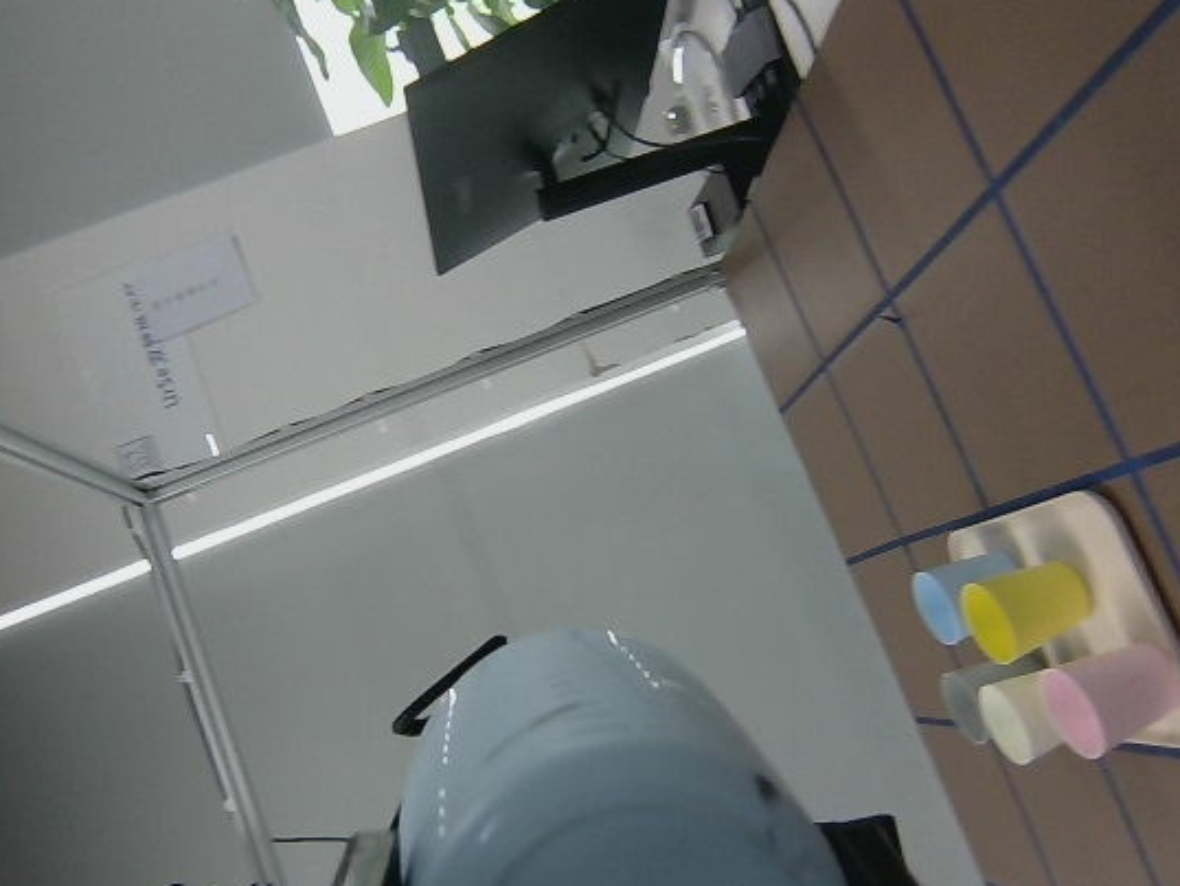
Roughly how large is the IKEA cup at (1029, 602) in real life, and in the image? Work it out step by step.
True size ≈ 10.5 cm
Edge pixels: (971, 632), (1083, 576)
Size in pixels = √((1083 - 971)² + (632 - 576)²) = 125 px
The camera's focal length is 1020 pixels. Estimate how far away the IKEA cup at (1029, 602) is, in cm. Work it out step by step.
Distance = focal length × true size / size in pixels = 1020 × 10.5 / 125 = 85.7 cm
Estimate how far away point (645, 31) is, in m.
1.210
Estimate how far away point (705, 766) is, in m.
0.137
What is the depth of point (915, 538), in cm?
119.2
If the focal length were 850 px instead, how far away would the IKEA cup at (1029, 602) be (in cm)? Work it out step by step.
Distance = focal length × true size / size in pixels = 850 × 10.5 / 125 = 71.4 cm
